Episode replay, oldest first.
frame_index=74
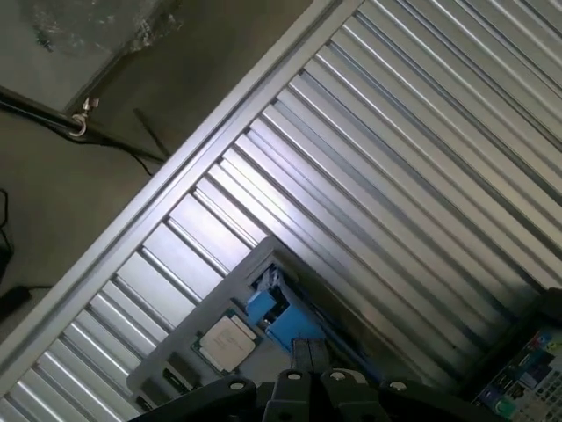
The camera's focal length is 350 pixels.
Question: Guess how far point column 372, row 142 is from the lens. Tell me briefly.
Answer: Somewhere near 0.341 m.

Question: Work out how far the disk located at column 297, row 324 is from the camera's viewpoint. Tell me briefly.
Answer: It's about 0.181 m away.

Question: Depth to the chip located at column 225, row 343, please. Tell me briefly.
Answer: 0.318 m or so.

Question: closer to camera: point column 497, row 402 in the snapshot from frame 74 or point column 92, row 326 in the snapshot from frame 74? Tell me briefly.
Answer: Point column 497, row 402 in the snapshot from frame 74 is in front.

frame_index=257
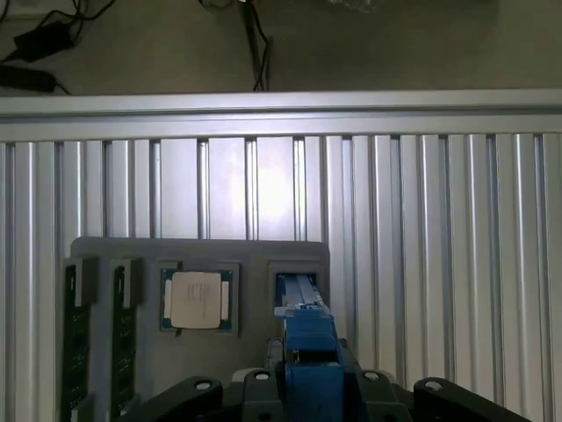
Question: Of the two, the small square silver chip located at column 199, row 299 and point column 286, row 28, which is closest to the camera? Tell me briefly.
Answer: The small square silver chip located at column 199, row 299, by the look of it.

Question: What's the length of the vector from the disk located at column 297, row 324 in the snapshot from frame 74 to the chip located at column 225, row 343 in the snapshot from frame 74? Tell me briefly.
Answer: That's roughly 0.162 m.

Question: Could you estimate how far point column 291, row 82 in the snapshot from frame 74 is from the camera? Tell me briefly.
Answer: About 0.342 m from the camera.

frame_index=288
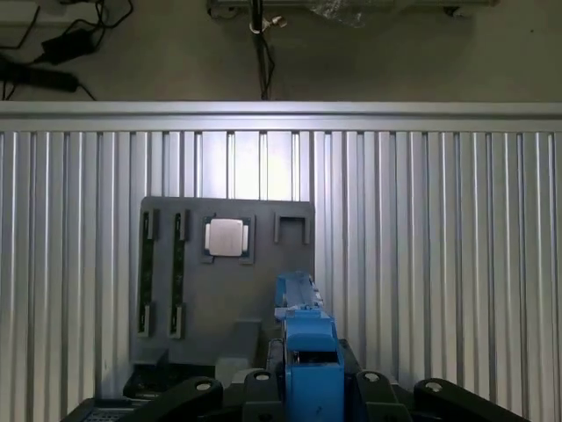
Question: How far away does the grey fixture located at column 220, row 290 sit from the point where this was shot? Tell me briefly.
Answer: Around 0.404 m.

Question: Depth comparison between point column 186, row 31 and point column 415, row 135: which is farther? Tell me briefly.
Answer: point column 186, row 31

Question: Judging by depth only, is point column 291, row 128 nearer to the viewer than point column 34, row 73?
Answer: Yes

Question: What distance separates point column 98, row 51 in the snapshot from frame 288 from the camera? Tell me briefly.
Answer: Somewhere near 1.250 m.

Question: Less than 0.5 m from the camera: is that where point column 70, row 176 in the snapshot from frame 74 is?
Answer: No

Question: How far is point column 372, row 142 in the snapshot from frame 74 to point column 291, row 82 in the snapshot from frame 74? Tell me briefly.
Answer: ~0.100 m

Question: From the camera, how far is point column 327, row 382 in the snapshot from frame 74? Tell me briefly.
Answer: It's about 0.104 m away.

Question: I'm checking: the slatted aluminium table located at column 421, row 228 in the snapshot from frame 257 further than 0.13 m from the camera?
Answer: Yes

